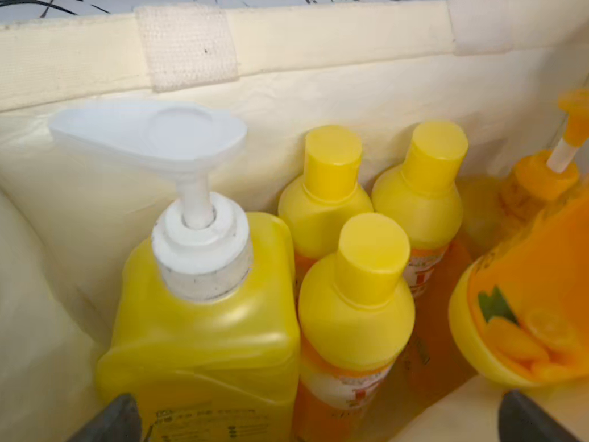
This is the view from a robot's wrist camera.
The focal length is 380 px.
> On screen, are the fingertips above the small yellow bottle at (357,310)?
No.
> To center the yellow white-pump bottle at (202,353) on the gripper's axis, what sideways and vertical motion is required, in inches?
To center the yellow white-pump bottle at (202,353) on the tool axis, the gripper moves 1.7 in to the left and 1.0 in down.
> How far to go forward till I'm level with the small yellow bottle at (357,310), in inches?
To be level with the small yellow bottle at (357,310), the gripper must still advance 2.2 in.
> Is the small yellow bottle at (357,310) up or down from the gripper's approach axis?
To aim directly at the small yellow bottle at (357,310), the end effector must shift, in its own frame, down.
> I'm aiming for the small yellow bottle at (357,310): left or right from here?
With respect to the fingers, the small yellow bottle at (357,310) is located on the right.
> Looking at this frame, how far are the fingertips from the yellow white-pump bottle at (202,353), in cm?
Straight-line range from the fingertips to the yellow white-pump bottle at (202,353): 6.4 cm.
